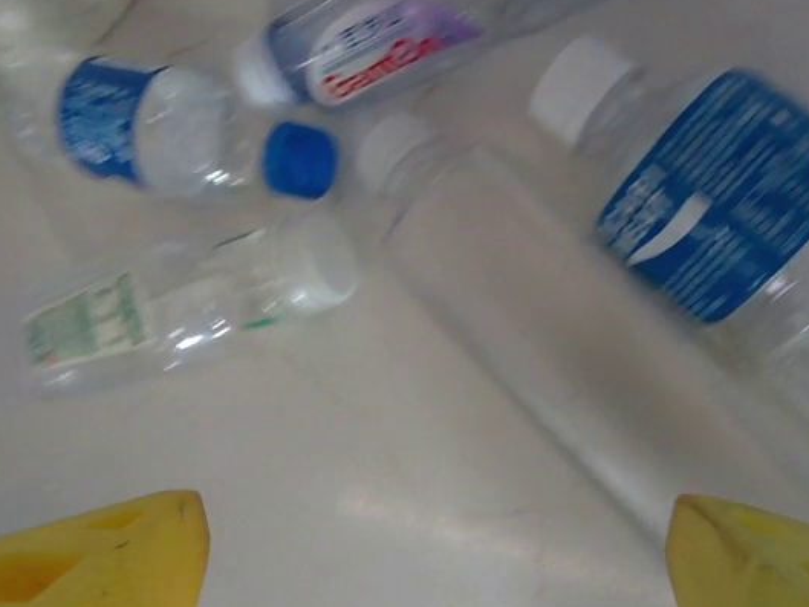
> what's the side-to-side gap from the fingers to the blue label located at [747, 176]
right: 3.1 inches
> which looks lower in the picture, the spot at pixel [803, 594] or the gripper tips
the spot at pixel [803, 594]
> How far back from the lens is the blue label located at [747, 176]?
6.1 inches
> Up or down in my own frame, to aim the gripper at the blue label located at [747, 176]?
up
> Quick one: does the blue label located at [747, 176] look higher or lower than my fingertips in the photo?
higher
